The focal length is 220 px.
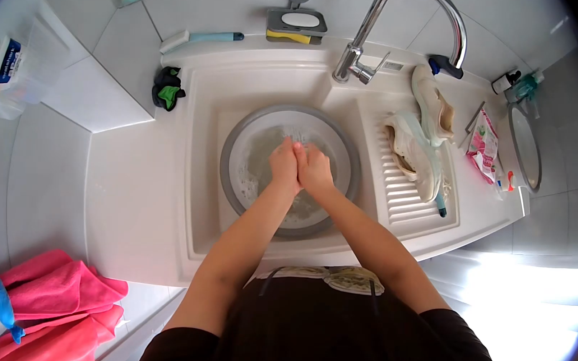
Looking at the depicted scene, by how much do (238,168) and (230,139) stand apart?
90mm

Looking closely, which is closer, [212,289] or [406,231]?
[212,289]

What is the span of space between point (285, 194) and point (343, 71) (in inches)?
14.42

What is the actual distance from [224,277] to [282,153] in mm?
256

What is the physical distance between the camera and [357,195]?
0.59 metres

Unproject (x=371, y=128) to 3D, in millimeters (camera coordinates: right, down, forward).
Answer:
(231, -144, 578)

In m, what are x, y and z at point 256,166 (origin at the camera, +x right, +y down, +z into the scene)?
(-0.093, -0.040, 0.636)

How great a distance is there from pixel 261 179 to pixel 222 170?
116mm

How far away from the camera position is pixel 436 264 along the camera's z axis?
4.076 ft

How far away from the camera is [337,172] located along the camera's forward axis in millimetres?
665

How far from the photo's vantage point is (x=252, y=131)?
650 mm

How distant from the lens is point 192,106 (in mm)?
491

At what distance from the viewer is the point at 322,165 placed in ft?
1.42

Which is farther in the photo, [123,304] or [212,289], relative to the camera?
[123,304]

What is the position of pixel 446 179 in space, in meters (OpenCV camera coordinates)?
(0.492, -0.005, 0.559)

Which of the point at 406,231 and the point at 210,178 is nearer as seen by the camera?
the point at 406,231

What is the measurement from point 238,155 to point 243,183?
0.279 feet

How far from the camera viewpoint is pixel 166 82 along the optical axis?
44.5 centimetres

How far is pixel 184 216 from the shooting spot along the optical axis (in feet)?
1.45

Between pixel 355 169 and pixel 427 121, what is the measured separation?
0.910ft

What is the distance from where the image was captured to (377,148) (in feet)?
1.86
